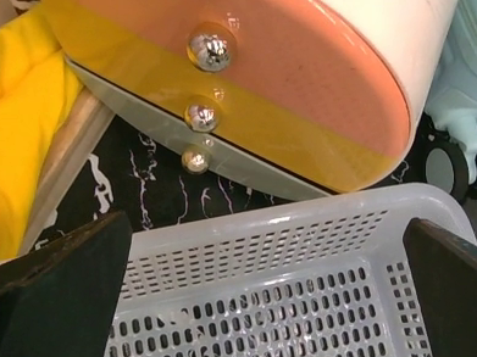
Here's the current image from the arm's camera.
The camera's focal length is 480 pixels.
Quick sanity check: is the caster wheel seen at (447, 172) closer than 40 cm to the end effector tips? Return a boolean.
true

